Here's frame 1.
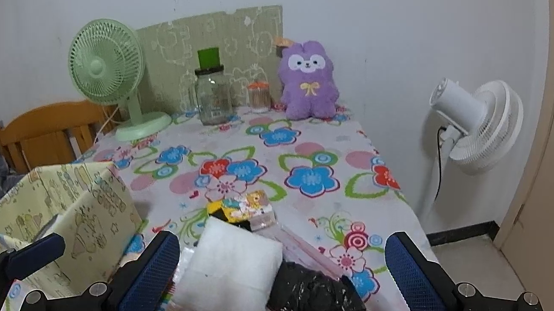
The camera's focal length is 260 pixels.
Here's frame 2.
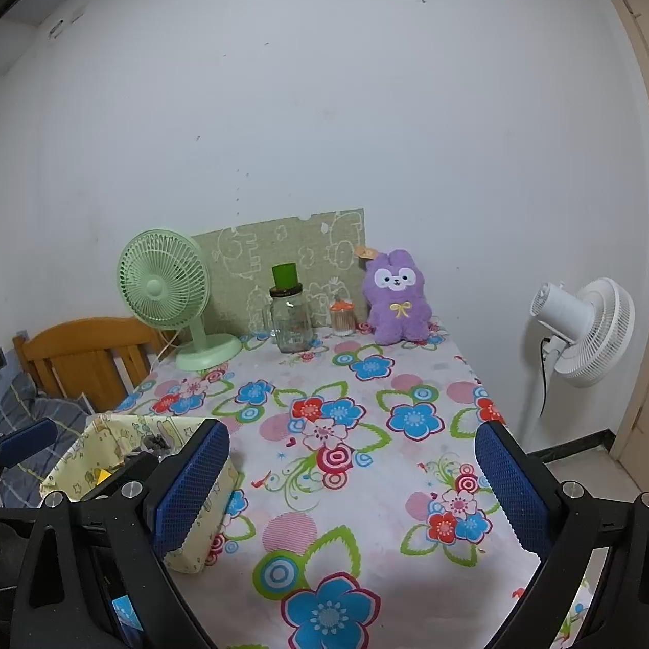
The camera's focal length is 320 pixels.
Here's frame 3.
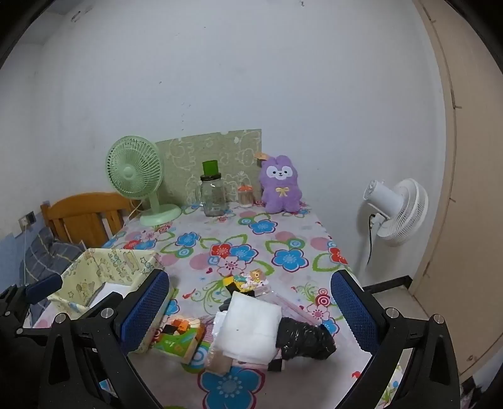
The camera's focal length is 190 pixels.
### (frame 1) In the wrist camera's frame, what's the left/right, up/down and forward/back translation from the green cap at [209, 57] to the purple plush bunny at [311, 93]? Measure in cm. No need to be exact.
24cm right, 9cm down, 2cm forward

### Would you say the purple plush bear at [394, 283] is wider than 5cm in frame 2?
yes

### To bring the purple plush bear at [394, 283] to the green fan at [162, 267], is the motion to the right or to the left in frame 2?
left

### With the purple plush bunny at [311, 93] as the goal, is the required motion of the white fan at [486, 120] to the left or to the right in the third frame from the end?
left

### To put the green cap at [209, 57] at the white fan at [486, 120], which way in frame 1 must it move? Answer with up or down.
down

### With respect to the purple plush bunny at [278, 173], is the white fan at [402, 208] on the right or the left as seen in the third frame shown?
right

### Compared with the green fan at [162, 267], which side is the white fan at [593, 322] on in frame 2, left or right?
right

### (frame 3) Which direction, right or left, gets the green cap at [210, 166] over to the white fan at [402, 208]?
right

